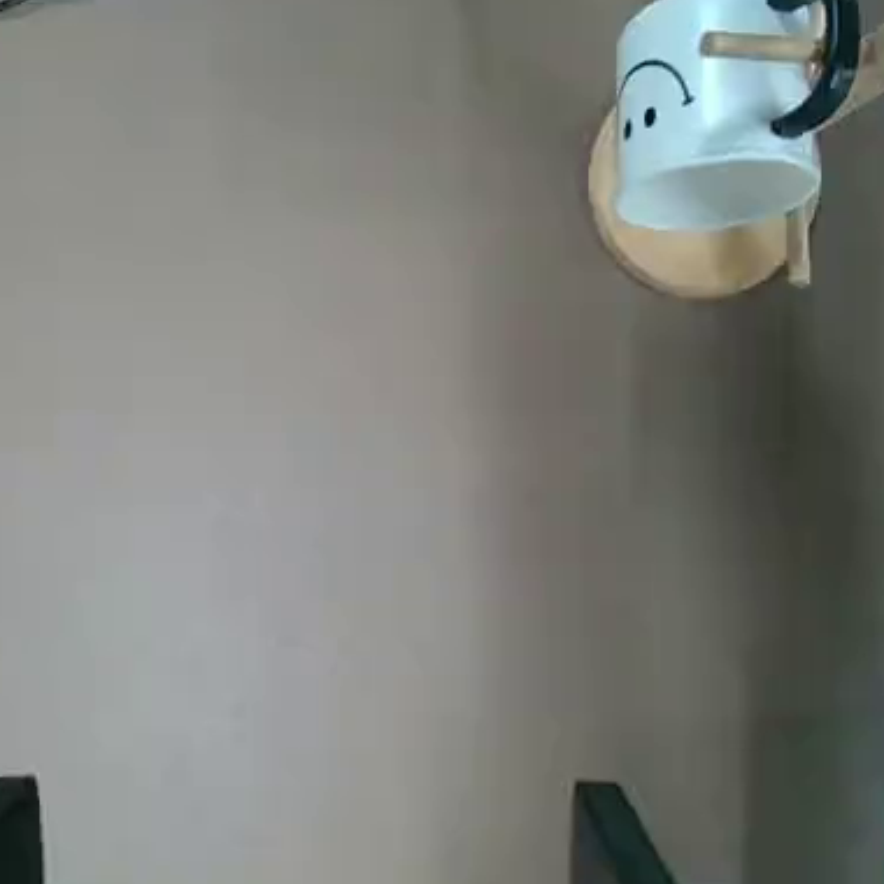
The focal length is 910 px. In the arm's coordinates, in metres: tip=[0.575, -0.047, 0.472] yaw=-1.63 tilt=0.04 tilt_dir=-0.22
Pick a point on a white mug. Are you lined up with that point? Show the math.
White mug: at (719, 152)
Where the gripper would land: (355, 517)
Offset right in the picture ~ 0.163 m
Offset up in the picture ~ 0.181 m
Picture right, in the arm's axes = (cos(yaw), sin(yaw)) = (cos(-1.63), sin(-1.63)) = (-0.059, -0.998)
Picture up, in the arm's axes = (-sin(yaw), cos(yaw)) = (0.998, -0.059)
Move = offset right * picture right + offset up * picture up = 0.163 * (-0.059, -0.998) + 0.181 * (0.998, -0.059) = (0.171, -0.173) m
Target = tip + move = (0.575, -0.047) + (0.171, -0.173) = (0.746, -0.220) m
Distance to move = sqrt(0.171**2 + (-0.173)**2) = 0.243 m
Lined up (within 0.02 m)? 0.243 >= 0.02, so no
